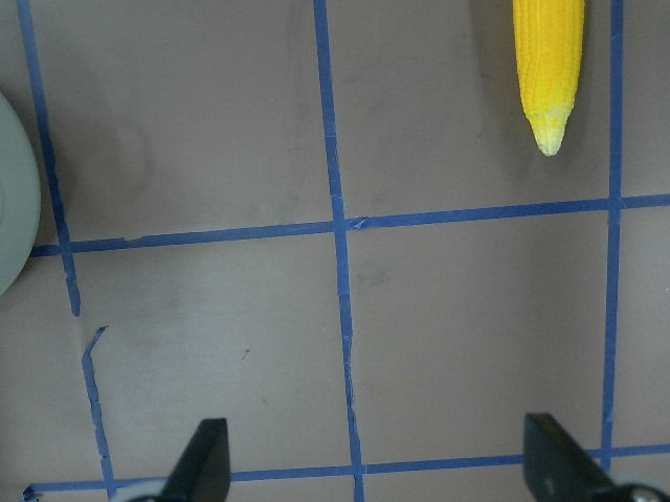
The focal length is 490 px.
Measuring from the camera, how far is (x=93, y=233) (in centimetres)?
43.1

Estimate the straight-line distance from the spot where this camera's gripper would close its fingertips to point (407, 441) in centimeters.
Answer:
33.4

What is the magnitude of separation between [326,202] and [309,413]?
201mm

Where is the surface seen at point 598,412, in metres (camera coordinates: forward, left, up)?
(0.457, -0.247, -0.151)

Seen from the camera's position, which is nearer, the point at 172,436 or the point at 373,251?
the point at 373,251

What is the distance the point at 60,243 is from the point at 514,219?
0.40 meters

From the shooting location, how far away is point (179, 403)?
46.3cm

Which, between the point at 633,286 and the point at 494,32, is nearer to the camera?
the point at 494,32

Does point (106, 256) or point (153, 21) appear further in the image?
point (106, 256)

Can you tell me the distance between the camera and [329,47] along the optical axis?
397 millimetres

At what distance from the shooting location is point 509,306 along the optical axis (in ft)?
1.44

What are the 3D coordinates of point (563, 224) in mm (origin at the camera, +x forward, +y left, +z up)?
(422, -198, 25)

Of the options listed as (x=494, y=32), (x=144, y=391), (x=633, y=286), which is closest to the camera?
(x=494, y=32)

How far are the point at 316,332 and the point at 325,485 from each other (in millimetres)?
160

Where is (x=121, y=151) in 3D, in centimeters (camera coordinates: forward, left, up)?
(41.6, 18.4, 8.7)

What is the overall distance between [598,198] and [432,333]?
18.4 cm

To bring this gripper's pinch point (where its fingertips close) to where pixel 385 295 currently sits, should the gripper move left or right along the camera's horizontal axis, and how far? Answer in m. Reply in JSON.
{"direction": "right", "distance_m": 0.032}

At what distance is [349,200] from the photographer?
421 millimetres

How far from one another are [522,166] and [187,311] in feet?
1.06

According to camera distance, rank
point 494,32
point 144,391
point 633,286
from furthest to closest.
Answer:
1. point 144,391
2. point 633,286
3. point 494,32

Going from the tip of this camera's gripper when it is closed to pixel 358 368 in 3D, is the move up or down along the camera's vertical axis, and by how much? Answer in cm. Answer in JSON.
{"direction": "down", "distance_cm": 5.0}

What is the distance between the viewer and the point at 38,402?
46.6 cm

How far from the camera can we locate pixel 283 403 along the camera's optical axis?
0.46m

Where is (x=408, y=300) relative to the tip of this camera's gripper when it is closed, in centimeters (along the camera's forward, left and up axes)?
(27.8, -5.3, 1.5)

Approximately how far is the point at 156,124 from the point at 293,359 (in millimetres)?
239

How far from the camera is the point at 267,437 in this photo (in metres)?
0.47

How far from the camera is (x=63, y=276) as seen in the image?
440 mm
